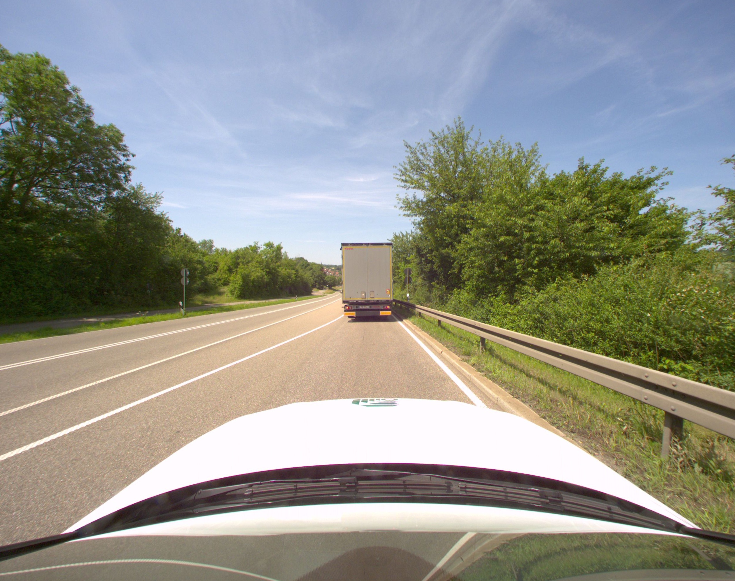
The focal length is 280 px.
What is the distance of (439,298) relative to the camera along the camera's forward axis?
19291mm

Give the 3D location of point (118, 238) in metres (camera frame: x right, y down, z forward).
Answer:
(-20.11, -4.17, 23.20)

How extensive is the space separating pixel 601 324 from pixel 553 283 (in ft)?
7.60

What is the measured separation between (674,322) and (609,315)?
3.31 feet

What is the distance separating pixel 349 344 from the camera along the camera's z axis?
834cm

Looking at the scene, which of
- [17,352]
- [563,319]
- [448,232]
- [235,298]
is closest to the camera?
[563,319]

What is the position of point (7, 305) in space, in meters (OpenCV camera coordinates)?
(-20.05, 0.82, 16.04)

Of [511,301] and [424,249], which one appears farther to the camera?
[424,249]

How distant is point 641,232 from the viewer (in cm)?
897

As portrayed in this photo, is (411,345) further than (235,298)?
No

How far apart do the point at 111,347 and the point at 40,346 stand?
7.97 ft

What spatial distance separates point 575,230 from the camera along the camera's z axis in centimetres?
810

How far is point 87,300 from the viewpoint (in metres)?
21.1

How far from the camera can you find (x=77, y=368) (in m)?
6.04

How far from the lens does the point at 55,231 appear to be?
59.8 ft

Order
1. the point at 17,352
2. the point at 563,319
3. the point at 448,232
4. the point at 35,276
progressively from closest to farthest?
1. the point at 563,319
2. the point at 17,352
3. the point at 448,232
4. the point at 35,276

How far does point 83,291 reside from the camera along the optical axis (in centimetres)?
2038

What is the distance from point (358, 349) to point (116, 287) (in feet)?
88.6

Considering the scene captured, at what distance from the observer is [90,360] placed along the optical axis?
22.1 ft

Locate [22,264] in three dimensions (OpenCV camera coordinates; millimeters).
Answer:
(-20879, -1553, 17461)

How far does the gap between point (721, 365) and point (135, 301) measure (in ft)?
109

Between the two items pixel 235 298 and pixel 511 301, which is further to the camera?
pixel 235 298

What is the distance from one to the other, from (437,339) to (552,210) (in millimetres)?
4813
